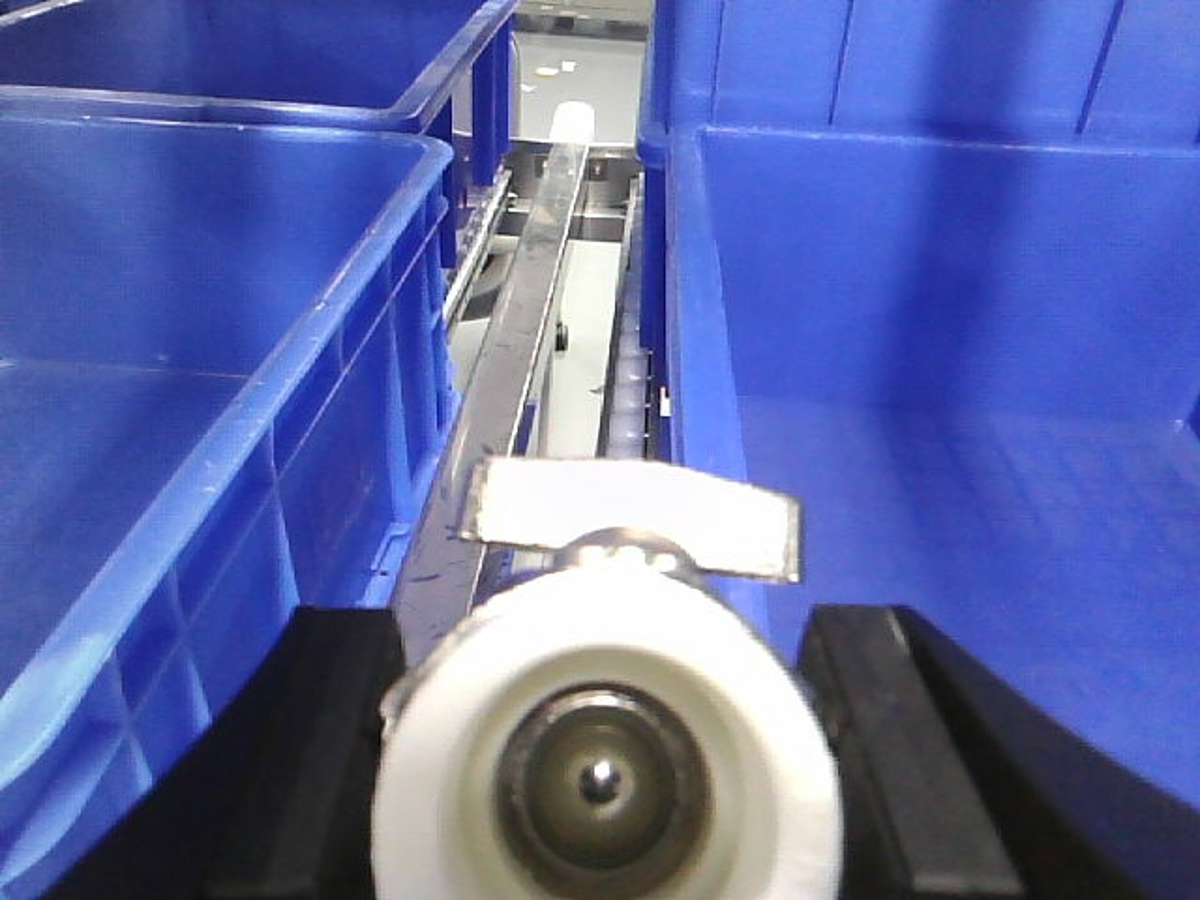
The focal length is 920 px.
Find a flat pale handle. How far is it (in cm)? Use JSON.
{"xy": [634, 522], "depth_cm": 12.4}
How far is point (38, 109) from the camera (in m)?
0.504
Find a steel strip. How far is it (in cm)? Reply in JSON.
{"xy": [533, 319], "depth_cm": 63.5}
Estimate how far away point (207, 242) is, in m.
0.531
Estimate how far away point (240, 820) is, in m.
0.075
